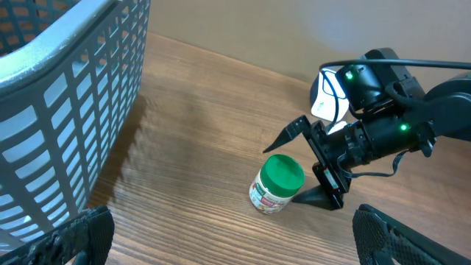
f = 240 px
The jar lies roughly 0.27 m from the fingertips.
